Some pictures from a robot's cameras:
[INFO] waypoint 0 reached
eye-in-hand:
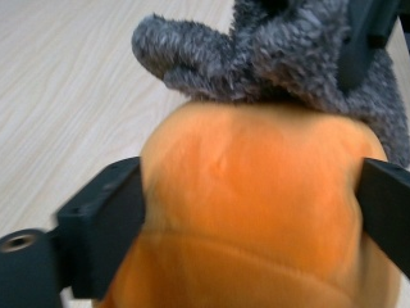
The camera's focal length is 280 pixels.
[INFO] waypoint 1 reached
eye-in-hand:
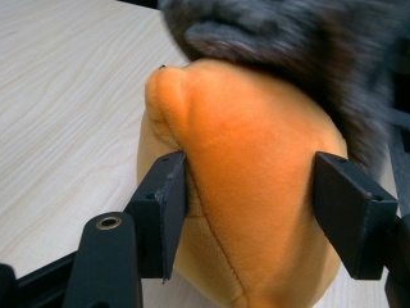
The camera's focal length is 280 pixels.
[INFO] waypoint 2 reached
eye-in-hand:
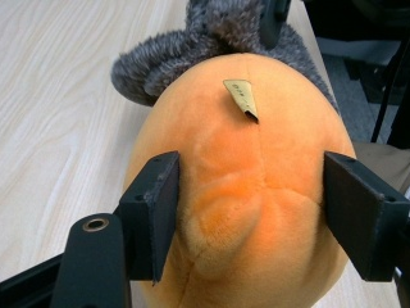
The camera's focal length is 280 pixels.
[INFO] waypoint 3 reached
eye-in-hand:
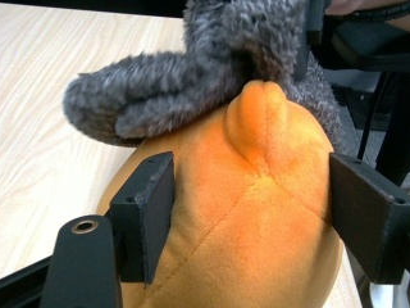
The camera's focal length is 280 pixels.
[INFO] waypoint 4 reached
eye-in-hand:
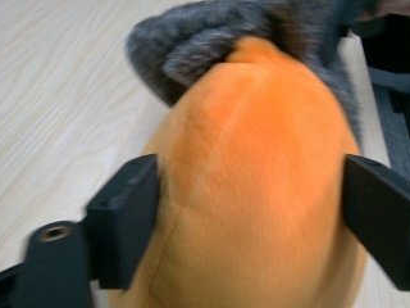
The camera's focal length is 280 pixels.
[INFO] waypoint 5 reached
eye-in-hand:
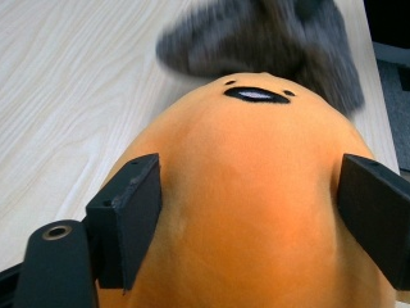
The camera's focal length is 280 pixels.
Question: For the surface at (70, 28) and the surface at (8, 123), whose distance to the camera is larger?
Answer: The surface at (70, 28).

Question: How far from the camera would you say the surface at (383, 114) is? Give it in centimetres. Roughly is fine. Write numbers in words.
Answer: Twenty-three centimetres.

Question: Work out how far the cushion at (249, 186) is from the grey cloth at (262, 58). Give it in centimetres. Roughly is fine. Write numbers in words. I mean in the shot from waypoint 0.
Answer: Four centimetres.

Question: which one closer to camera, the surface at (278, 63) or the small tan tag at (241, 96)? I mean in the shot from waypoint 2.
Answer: The small tan tag at (241, 96).

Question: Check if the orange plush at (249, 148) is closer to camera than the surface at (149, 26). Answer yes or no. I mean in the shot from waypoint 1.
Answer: Yes.

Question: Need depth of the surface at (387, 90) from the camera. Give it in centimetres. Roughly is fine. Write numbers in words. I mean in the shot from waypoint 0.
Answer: Eleven centimetres.

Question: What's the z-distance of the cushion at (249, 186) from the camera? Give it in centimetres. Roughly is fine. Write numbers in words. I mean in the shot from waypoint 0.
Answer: Eight centimetres.

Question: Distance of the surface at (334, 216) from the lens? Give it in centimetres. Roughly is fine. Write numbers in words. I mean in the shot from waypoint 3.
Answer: Nine centimetres.

